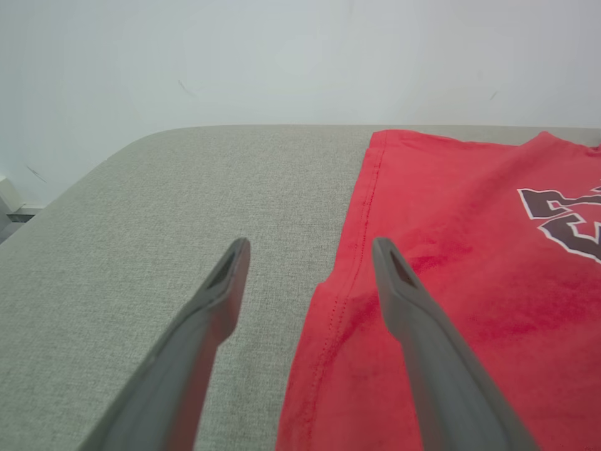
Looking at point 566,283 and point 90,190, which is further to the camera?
point 90,190

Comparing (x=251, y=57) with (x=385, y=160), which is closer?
(x=385, y=160)

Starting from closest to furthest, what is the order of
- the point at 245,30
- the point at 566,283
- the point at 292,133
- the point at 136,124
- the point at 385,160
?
the point at 566,283 < the point at 385,160 < the point at 292,133 < the point at 245,30 < the point at 136,124

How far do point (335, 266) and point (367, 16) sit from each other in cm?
50.0

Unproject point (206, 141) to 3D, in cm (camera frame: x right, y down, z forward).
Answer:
(-12.3, -11.0, 40.3)

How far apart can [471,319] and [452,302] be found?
1.3cm

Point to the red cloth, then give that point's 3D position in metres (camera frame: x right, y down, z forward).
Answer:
[502,301], at (0.116, 0.044, 0.166)

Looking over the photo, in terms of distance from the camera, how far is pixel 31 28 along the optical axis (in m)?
0.568

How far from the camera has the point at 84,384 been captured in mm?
164

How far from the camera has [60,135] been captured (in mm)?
694

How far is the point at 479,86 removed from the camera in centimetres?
55.1

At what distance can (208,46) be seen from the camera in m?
0.563

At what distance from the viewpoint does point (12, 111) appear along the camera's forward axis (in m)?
0.671

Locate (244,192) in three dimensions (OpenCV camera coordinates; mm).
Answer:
(-52, -31, 285)

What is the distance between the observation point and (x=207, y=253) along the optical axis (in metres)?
0.227

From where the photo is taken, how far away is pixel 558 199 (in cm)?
24.4

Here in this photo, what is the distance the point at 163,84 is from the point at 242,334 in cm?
60.1

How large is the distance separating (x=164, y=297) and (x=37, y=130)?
76.2 centimetres
